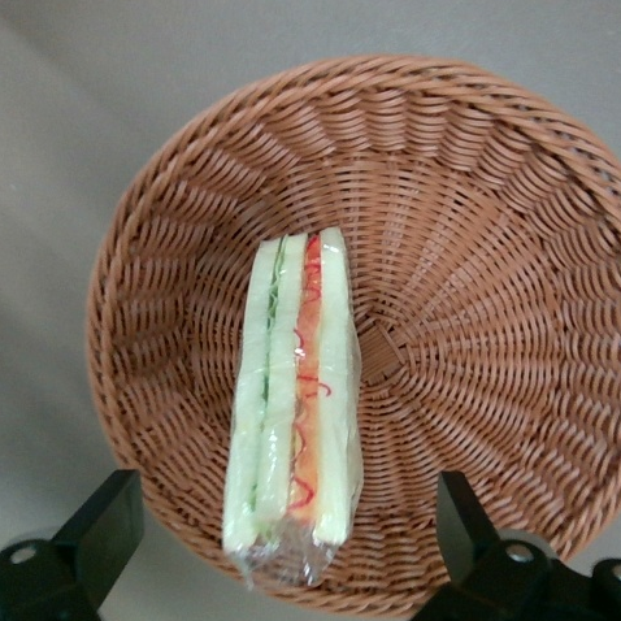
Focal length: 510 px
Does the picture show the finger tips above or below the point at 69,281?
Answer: below
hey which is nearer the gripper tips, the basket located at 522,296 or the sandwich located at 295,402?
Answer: sandwich
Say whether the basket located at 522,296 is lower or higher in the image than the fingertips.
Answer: higher
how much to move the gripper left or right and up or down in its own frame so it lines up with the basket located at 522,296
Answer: right: 11.7 cm, up: 4.5 cm
